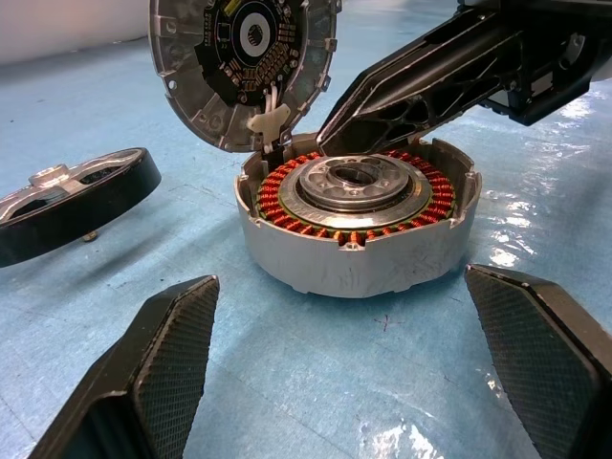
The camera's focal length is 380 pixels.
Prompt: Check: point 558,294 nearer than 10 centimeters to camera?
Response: yes

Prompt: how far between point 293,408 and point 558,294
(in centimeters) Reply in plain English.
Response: Straight-line distance, point 293,408 to point 558,294: 7.8 centimeters.

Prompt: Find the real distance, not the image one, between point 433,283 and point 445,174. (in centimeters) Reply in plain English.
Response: The vector from point 433,283 to point 445,174 has a length of 5.2 centimeters.

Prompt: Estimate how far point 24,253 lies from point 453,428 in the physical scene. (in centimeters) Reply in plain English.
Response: Taking depth into account, point 453,428 and point 24,253 are 15.8 centimeters apart.

